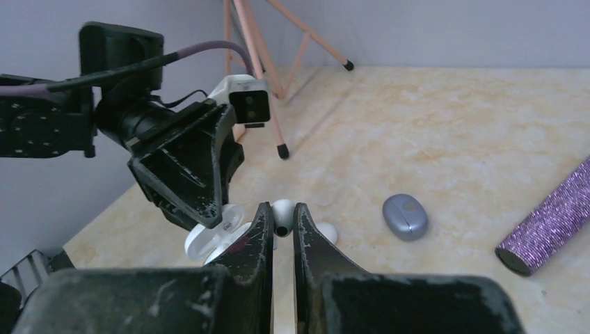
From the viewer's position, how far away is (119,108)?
0.286m

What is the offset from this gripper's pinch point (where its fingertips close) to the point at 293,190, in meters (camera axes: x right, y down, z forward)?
(0.002, 0.015, 0.349)

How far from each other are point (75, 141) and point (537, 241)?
442 mm

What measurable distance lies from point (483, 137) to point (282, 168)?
325 mm

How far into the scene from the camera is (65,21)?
582mm

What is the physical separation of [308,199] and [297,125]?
214mm

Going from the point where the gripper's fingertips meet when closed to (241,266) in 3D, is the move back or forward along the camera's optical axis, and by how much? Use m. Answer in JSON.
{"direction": "back", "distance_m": 0.073}

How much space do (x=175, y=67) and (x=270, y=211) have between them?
2.444ft

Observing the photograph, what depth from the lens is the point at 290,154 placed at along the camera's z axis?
0.570 metres

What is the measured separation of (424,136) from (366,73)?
27.3 centimetres

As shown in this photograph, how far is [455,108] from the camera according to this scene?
0.507 meters

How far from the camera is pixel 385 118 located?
55.1 centimetres

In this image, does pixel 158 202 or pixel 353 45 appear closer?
pixel 158 202

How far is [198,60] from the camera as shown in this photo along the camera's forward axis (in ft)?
2.613

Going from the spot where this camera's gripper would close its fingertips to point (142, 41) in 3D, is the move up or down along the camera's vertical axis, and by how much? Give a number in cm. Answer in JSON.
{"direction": "up", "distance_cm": 13.7}

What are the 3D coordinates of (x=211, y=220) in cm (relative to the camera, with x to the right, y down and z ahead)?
(-5.8, 3.6, 21.0)

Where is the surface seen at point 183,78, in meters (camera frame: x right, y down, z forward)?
(-0.290, -0.234, 0.778)

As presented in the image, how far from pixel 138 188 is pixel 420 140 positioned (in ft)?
1.944

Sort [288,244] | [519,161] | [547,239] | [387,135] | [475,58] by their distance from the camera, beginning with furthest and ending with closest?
[475,58] → [387,135] → [519,161] → [547,239] → [288,244]

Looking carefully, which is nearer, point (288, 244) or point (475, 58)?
point (288, 244)

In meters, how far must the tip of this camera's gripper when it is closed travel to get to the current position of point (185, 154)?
0.136

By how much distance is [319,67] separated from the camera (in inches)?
31.63

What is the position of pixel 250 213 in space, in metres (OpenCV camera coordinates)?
(-0.074, 0.073, 0.492)

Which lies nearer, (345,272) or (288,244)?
(345,272)

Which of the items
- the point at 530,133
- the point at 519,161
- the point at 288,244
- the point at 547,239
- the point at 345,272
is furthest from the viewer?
the point at 530,133

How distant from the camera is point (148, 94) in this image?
0.297 m

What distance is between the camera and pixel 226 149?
1.005 feet
